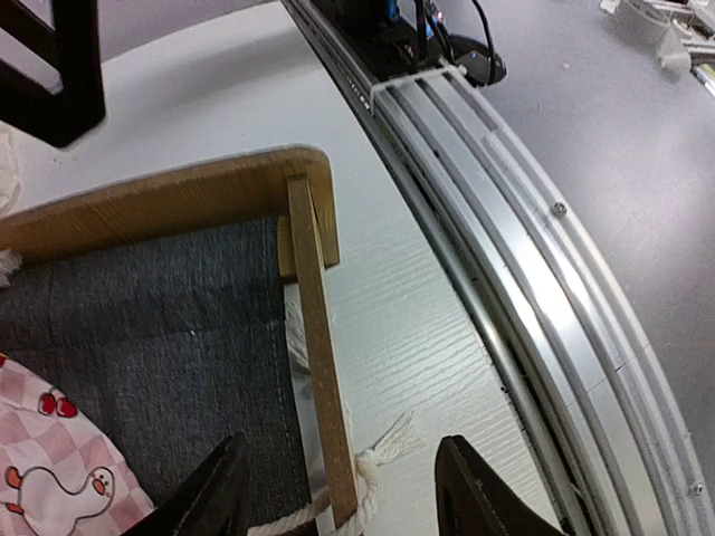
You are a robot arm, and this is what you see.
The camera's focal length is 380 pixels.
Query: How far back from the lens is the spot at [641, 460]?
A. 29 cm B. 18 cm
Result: B.
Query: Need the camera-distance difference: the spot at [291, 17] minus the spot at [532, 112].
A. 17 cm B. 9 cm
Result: B.
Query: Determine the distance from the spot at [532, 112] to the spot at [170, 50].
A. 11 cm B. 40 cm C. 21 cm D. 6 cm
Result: B.
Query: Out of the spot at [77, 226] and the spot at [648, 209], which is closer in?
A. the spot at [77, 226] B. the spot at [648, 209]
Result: A.
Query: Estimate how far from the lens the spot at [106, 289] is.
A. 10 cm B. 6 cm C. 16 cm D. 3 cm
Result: C.
